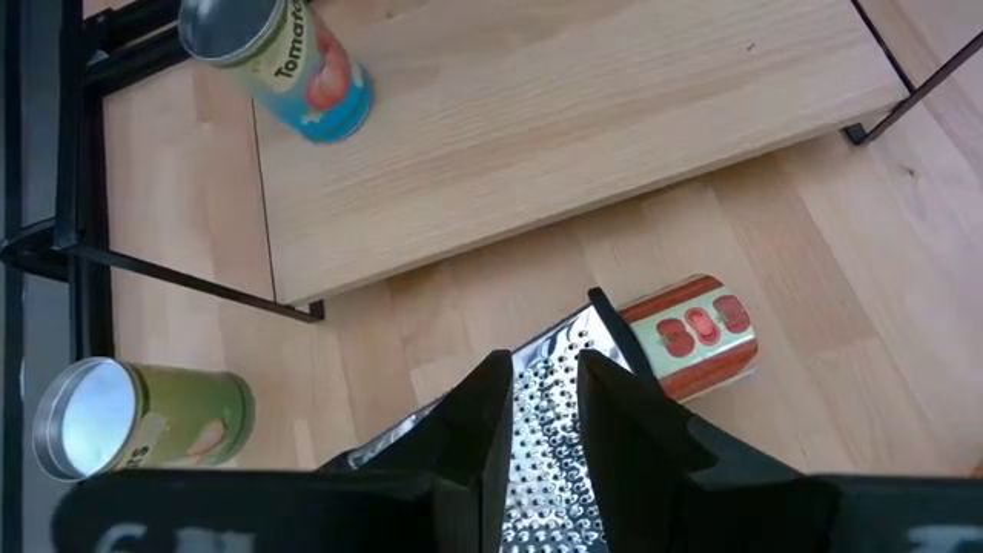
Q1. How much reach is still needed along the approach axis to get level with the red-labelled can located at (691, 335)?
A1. 5 inches

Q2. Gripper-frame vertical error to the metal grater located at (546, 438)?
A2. 4 inches down

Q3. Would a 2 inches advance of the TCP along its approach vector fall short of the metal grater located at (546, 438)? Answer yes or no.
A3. yes

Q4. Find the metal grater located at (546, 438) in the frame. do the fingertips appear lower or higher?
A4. higher

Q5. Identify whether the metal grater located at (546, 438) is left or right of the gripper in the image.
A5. right

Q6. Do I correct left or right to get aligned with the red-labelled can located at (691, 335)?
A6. right

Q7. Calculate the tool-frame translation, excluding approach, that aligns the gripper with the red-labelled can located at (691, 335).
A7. 3 inches right, 2 inches down

